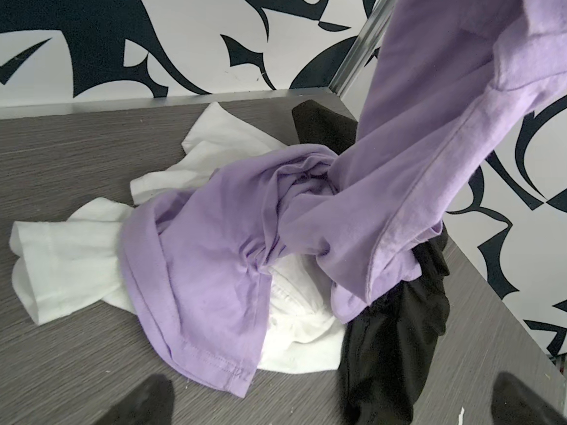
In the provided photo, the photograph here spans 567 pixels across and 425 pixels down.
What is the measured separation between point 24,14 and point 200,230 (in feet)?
0.88

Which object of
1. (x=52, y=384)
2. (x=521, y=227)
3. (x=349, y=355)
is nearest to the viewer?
(x=52, y=384)

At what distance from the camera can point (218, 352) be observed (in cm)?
31.9

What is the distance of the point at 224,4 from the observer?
46.7 cm

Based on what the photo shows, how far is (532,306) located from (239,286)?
24.87 inches

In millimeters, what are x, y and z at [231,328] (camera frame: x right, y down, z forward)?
(-47, 103, 321)

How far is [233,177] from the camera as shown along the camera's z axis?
0.34 meters

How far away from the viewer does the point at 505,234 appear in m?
0.61

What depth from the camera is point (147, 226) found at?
1.031ft

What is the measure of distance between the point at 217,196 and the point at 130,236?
0.09 metres

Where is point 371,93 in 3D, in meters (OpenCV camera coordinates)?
(0.065, -0.081, 0.230)

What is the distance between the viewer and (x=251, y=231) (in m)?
0.35

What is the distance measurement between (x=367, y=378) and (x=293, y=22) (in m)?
0.53

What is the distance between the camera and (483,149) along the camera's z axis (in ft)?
0.46

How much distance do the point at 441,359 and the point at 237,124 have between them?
44.5 centimetres

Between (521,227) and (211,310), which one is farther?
(521,227)

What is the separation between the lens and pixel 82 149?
1.295 ft

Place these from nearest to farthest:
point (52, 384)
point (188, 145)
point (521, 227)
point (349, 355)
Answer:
point (52, 384)
point (349, 355)
point (188, 145)
point (521, 227)

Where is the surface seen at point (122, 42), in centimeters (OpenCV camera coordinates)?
(-19.7, -19.9, 43.5)

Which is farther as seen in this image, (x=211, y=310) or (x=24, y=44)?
(x=24, y=44)

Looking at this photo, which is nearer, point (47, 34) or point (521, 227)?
point (47, 34)

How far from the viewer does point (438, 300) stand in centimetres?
39.8

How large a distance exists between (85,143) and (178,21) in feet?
0.63
